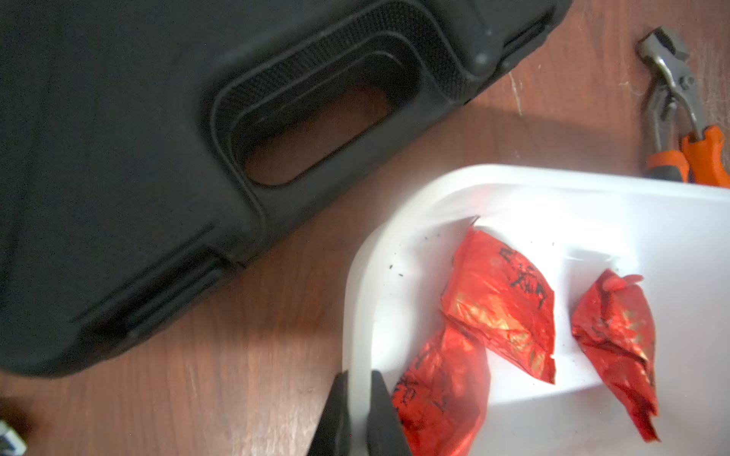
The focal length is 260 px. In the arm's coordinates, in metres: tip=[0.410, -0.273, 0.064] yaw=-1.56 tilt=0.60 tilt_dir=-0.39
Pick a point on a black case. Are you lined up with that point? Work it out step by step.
Black case: pixel (143, 89)
Spot straight below the gripper: (338, 338)
Offset right in the picture ≈ -0.065 m
Offset up in the picture ≈ 0.085 m
Picture right, in the arm's axes = (cos(yaw), sin(yaw)) = (cos(-1.56), sin(-1.56)) = (0.011, -1.000)
Picture up, in the arm's axes = (-sin(yaw), cos(yaw)) = (1.000, 0.011)
Move = offset right × picture right + offset up × picture up = -0.065 × (0.011, -1.000) + 0.085 × (1.000, 0.011) = (0.084, 0.066) m
Goal = tip + move = (0.410, -0.273) + (0.084, 0.066) = (0.494, -0.207) m
Length of the move = √(0.084² + 0.066²) = 0.107 m
Lined up (within 0.02 m)? 0.107 ≥ 0.02, so no
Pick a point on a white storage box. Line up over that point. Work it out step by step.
White storage box: pixel (584, 224)
Spot straight below the gripper: (338, 338)
Offset right in the picture ≈ 0.170 m
Offset up in the picture ≈ 0.062 m
Picture right, in the arm's axes = (cos(yaw), sin(yaw)) = (cos(-1.56), sin(-1.56)) = (0.011, -1.000)
Picture up, in the arm's axes = (-sin(yaw), cos(yaw)) = (1.000, 0.011)
Move = offset right × picture right + offset up × picture up = 0.170 × (0.011, -1.000) + 0.062 × (1.000, 0.011) = (0.064, -0.169) m
Goal = tip + move = (0.410, -0.273) + (0.064, -0.169) = (0.474, -0.442) m
Length of the move = √(0.064² + (-0.169)²) = 0.181 m
Already lined up (within 0.02 m)? 0.181 ≥ 0.02, so no
